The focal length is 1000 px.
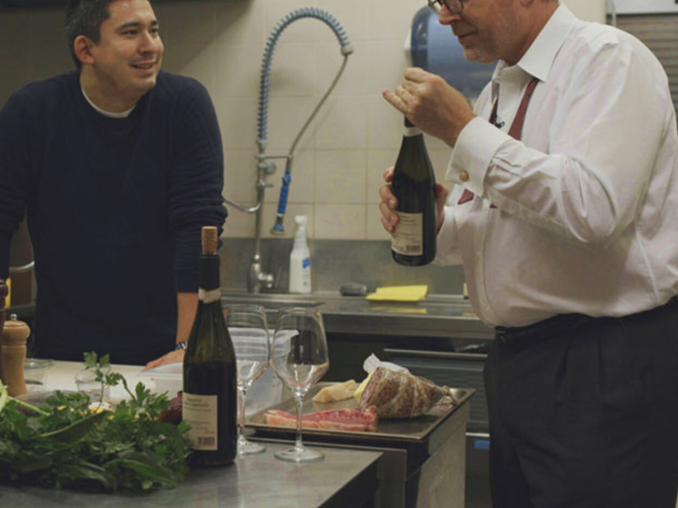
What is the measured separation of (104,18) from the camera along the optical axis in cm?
250

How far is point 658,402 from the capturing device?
1659 mm

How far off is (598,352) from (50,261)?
55.6 inches

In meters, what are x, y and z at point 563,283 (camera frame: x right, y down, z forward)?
(0.37, 0.05, 1.68)

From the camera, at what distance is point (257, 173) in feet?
12.6

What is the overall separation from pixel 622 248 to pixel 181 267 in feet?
3.71

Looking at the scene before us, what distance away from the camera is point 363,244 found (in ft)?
12.3

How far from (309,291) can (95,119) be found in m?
1.42

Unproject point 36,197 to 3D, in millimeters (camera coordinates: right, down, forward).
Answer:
(-768, -144, 2513)

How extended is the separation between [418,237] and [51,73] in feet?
8.74

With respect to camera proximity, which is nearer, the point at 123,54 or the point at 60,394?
the point at 60,394

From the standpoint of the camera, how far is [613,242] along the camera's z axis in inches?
65.2

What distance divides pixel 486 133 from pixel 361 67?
216 centimetres

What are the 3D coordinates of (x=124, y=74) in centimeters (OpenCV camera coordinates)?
(-53, -44, 243)

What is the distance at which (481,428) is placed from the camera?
118 inches

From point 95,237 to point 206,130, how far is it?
38cm

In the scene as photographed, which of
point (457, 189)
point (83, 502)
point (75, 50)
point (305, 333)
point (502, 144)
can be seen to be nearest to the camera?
point (83, 502)

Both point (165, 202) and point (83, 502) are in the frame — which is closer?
point (83, 502)

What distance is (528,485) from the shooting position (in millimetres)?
1762

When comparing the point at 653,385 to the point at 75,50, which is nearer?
the point at 653,385

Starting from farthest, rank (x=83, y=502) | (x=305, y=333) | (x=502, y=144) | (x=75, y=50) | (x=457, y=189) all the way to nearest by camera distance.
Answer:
(x=75, y=50)
(x=457, y=189)
(x=502, y=144)
(x=305, y=333)
(x=83, y=502)

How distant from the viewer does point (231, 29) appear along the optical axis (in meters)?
3.87

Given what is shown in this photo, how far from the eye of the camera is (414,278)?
369 centimetres
